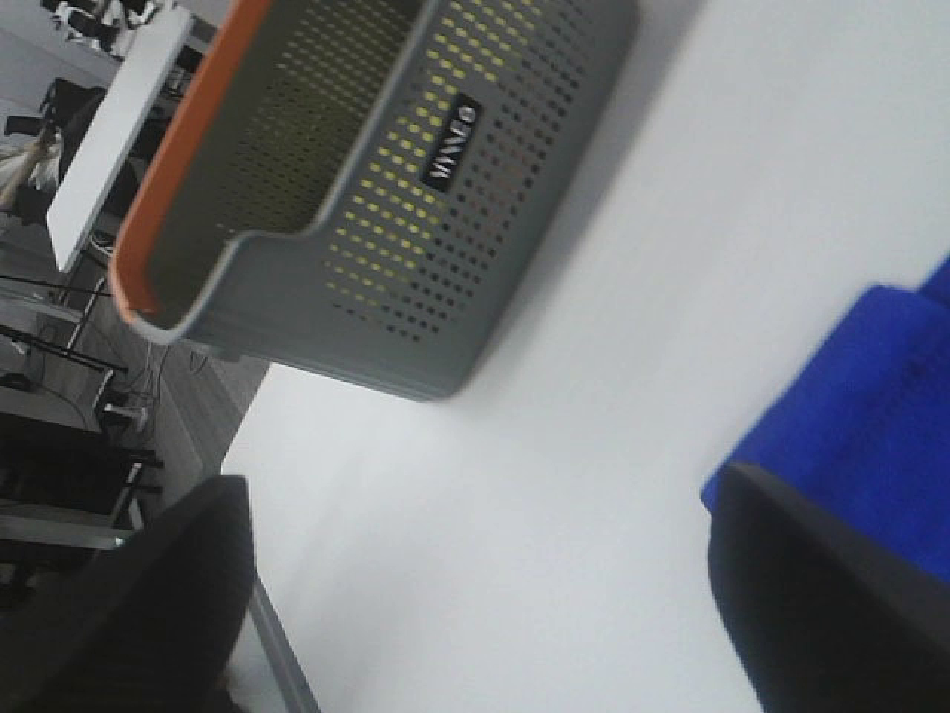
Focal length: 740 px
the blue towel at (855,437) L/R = right
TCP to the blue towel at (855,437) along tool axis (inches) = 5.3
